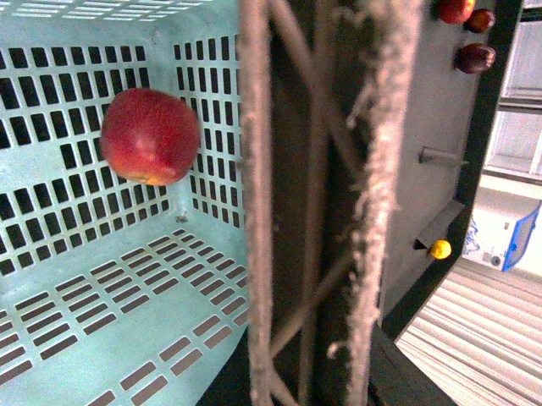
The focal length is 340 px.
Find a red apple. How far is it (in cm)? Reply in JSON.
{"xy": [149, 141], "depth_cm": 26.6}
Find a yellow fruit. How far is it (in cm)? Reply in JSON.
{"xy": [441, 249], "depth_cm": 124.2}
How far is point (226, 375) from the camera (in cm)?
7.9
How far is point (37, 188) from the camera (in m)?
0.270
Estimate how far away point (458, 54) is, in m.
0.952
